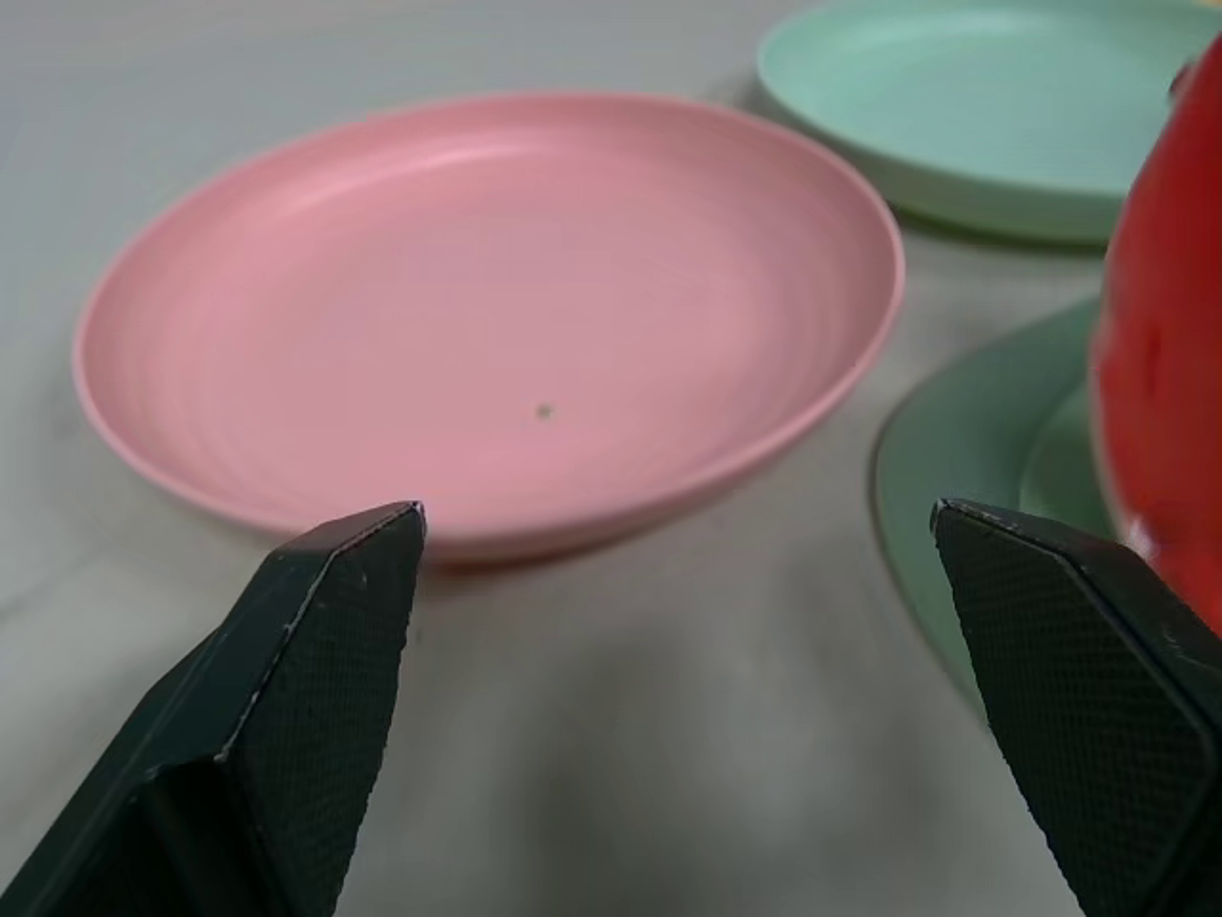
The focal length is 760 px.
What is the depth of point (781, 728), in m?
0.124
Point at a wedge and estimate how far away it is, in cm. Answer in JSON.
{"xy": [1165, 344], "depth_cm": 11.4}
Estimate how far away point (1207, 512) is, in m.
0.111
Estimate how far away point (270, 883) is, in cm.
6.2
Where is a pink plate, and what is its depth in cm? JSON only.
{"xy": [478, 325], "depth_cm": 20.3}
